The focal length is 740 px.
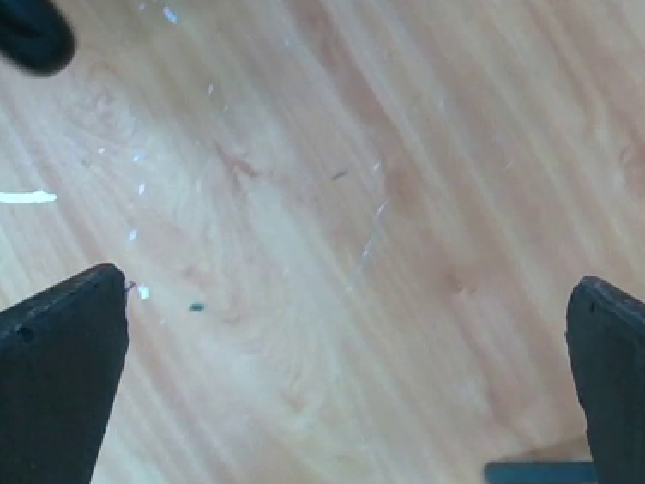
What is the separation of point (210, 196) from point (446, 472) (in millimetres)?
166

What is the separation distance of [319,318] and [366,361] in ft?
0.094

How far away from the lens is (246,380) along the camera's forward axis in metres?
0.343

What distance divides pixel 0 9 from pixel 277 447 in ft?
0.720

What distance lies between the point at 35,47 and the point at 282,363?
179 mm

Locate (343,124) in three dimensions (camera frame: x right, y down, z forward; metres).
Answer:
(0.010, -0.054, 0.333)

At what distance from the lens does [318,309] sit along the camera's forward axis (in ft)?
1.112

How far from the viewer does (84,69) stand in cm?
33.8

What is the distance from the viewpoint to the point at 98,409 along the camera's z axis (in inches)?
5.37

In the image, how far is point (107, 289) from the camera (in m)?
0.140

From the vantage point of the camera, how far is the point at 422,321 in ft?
1.104

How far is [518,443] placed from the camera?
0.338m

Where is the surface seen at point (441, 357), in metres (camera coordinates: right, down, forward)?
(0.055, 0.053, 0.337)

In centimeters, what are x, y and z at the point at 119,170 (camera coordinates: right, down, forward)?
(-9.2, -3.3, 34.0)

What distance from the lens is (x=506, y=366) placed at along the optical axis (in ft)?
1.101

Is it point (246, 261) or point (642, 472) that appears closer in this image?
point (642, 472)

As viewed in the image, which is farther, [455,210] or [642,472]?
[455,210]

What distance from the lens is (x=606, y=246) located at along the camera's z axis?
0.329 meters

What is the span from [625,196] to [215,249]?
0.619 ft

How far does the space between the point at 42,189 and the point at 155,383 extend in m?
0.102

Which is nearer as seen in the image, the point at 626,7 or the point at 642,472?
the point at 642,472
